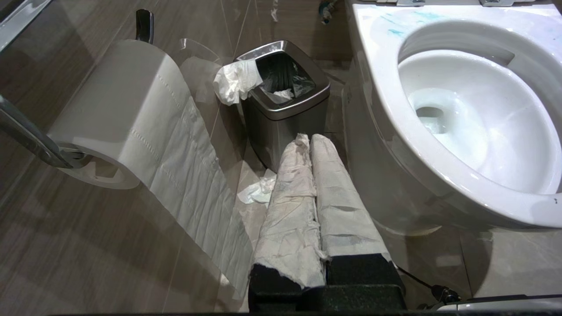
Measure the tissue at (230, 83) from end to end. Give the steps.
Actual span ~ 10.6 cm
Endpoints: (215, 90), (259, 73)
Span in the image = sqrt((259 - 215)**2 + (90 - 73)**2) = 47 px
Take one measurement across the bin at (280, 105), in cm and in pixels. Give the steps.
Actual span ~ 21.9 cm
Endpoints: (243, 113), (329, 95)
Span in the image = sqrt((329 - 243)**2 + (113 - 95)**2) = 88 px
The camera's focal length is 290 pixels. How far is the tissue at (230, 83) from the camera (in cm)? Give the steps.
Distance = focal length * actual span / span in the image = 290 * 10.6 / 47 = 65.4 cm
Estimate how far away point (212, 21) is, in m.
0.597
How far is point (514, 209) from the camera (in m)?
0.348
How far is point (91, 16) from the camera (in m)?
0.274
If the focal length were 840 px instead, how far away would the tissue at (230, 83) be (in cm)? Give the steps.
Distance = focal length * actual span / span in the image = 840 * 10.6 / 47 = 189.4 cm
